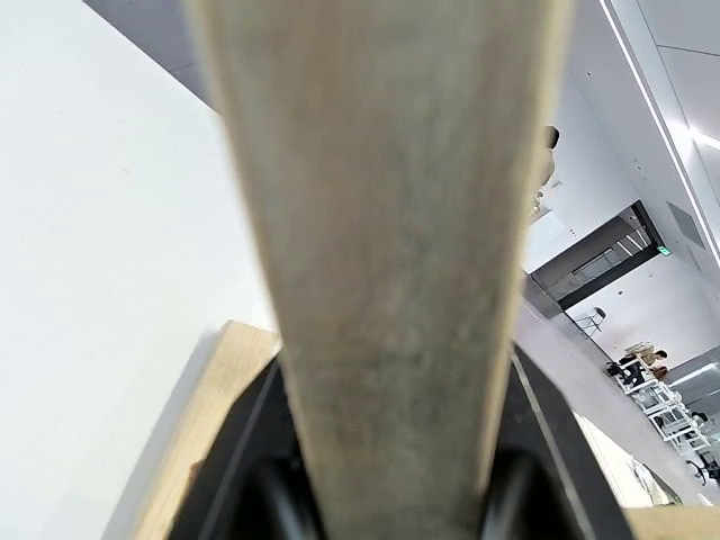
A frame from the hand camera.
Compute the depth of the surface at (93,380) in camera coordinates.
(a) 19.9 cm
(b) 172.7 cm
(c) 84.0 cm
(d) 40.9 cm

a

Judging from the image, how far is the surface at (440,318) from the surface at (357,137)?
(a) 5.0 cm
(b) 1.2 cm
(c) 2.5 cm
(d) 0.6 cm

c

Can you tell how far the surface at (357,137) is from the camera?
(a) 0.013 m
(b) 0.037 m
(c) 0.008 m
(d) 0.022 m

b

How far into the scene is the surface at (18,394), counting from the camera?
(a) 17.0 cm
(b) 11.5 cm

a

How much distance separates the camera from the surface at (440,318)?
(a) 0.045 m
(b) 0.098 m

a

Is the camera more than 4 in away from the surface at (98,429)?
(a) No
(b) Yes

b

